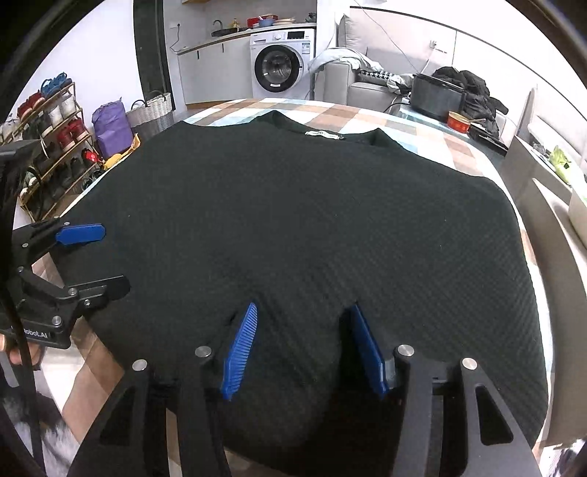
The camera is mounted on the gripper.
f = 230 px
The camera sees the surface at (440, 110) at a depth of 30.7 inches.
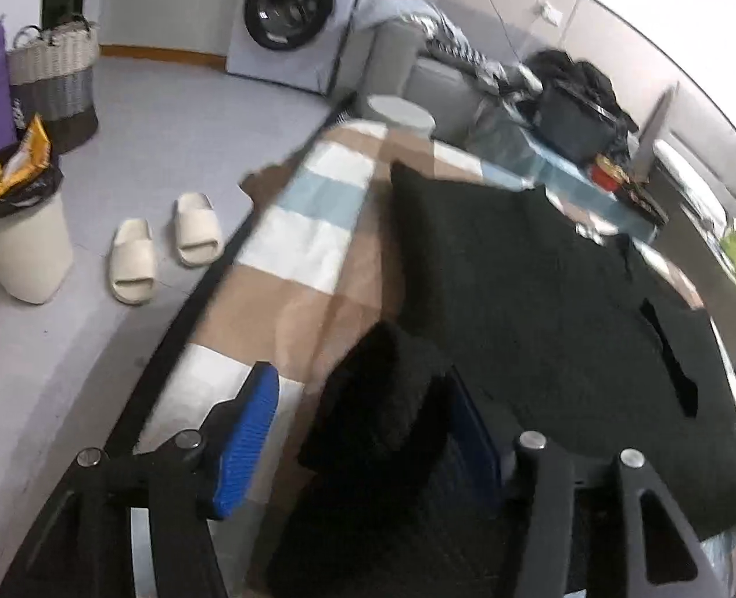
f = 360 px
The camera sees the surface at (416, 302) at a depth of 9.8 inches.
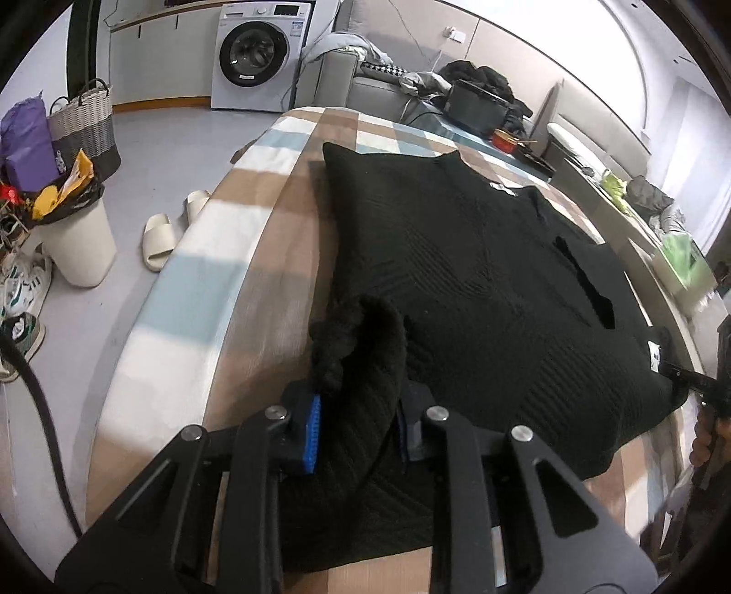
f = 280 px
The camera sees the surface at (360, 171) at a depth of 10.1 inches.
